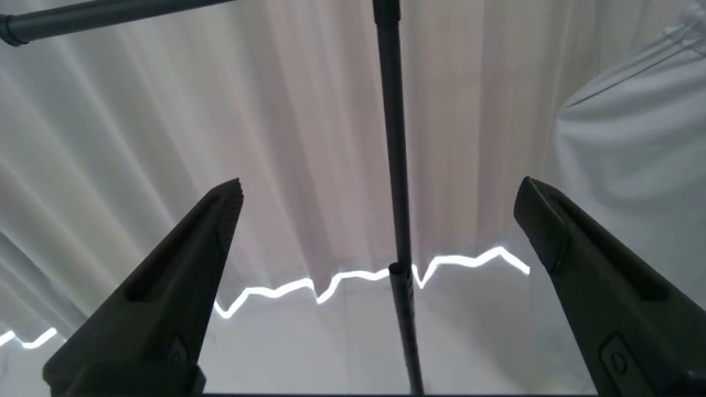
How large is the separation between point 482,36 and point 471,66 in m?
0.076

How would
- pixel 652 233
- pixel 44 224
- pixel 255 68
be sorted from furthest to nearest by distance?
pixel 44 224, pixel 255 68, pixel 652 233

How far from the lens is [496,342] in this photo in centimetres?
110.5

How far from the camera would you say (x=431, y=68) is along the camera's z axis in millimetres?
954

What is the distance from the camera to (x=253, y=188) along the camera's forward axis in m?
1.110

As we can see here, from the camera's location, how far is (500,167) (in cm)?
115.4

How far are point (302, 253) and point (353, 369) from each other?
406 millimetres

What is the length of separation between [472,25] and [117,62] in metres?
0.877

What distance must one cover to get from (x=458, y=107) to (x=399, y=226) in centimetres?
69.1

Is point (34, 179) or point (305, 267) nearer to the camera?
point (34, 179)

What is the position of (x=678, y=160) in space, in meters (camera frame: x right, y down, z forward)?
(0.367, -0.045, 0.392)

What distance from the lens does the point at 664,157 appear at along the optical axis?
1.311 ft

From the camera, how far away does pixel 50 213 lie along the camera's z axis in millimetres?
1052

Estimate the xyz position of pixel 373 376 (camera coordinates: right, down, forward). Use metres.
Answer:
(0.077, 0.527, 1.072)

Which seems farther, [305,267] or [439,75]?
[305,267]

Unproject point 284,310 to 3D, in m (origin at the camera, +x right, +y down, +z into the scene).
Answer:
(-0.229, 0.394, 1.292)

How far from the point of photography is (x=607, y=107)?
41.8 cm

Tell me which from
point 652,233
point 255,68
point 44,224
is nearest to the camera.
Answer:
point 652,233

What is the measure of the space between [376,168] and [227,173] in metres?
0.449

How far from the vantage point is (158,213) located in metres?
1.114

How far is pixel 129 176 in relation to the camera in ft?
3.379

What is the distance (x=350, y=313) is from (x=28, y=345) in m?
1.192
